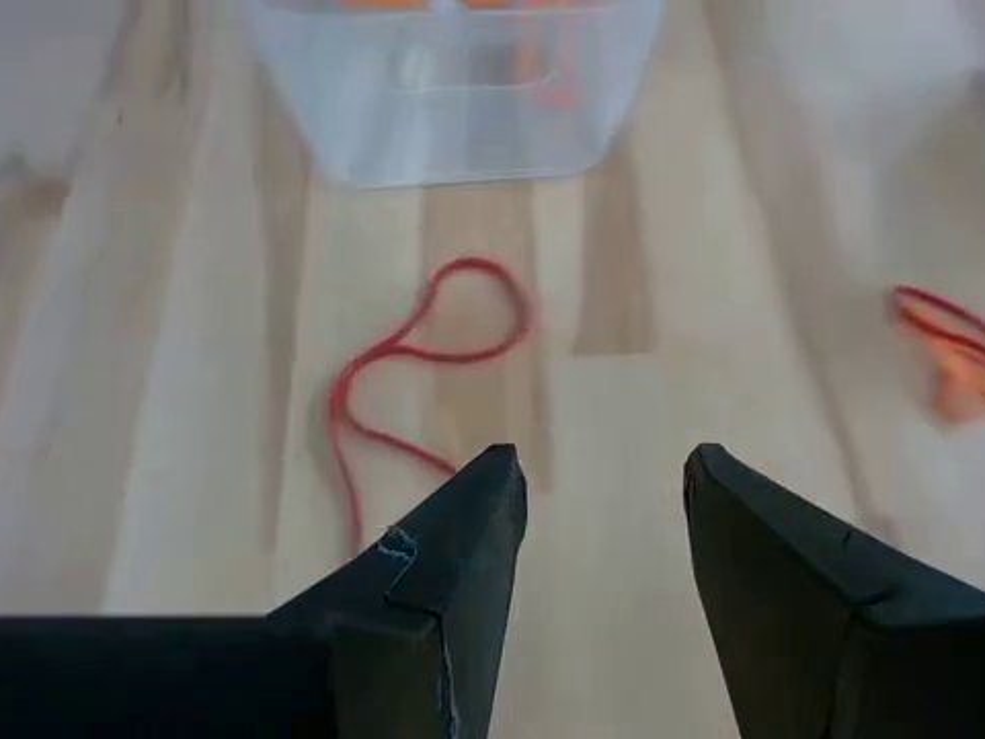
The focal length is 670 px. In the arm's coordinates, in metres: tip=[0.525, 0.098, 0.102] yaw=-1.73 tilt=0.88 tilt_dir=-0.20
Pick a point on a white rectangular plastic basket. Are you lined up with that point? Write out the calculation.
White rectangular plastic basket: pixel (442, 93)
Where the gripper would land if lowered straight down: (570, 599)
Gap right in the picture ≈ -0.045 m
Gap up in the picture ≈ 0.156 m
Picture right, in the arm's axes = (cos(yaw), sin(yaw)) = (cos(-1.73), sin(-1.73)) = (-0.159, -0.987)
Picture up, in the arm's axes = (-sin(yaw), cos(yaw)) = (0.987, -0.159)
Move = gap right * picture right + gap up * picture up = -0.045 * (-0.159, -0.987) + 0.156 * (0.987, -0.159) = (0.161, 0.020) m
Goal = tip + move = (0.525, 0.098) + (0.161, 0.020) = (0.686, 0.118) m
Length of the move = sqrt(0.161^2 + 0.020^2) = 0.162 m
Lined up (within 0.02 m)? 0.162 >= 0.02, so no
